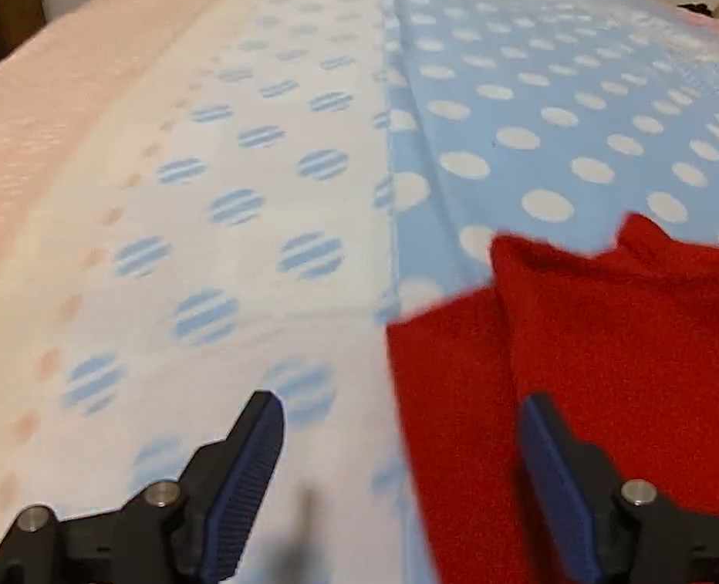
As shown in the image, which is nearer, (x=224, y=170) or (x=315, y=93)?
(x=224, y=170)

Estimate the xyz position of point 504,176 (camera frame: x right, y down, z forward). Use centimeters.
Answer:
(8.6, -6.9, 26.4)

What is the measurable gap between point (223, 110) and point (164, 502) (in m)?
0.300

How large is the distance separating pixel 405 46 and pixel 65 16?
661 millimetres

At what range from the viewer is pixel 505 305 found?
176 millimetres

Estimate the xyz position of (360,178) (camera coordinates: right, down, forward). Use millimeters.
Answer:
(0, -63, 257)

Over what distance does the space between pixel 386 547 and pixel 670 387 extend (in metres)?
0.128

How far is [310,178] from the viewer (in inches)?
10.20

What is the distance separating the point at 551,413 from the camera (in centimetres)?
10.2

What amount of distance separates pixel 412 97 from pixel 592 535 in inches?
12.63

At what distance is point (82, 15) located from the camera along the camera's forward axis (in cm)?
58.4

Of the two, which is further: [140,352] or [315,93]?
[315,93]

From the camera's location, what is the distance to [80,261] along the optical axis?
0.706 ft

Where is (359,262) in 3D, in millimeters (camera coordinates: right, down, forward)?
(0, -13, 217)

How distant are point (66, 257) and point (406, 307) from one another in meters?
0.180

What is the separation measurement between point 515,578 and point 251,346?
0.130 meters

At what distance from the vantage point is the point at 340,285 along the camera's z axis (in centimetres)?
20.9

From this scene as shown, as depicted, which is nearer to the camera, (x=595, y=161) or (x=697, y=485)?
(x=697, y=485)

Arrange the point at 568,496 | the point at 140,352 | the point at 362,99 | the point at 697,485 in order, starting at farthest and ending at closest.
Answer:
the point at 362,99
the point at 140,352
the point at 697,485
the point at 568,496

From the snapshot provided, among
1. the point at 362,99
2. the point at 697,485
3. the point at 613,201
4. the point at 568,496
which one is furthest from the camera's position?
the point at 362,99

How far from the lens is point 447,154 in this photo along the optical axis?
0.909ft

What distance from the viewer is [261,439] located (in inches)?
4.06

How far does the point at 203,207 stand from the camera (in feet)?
0.800
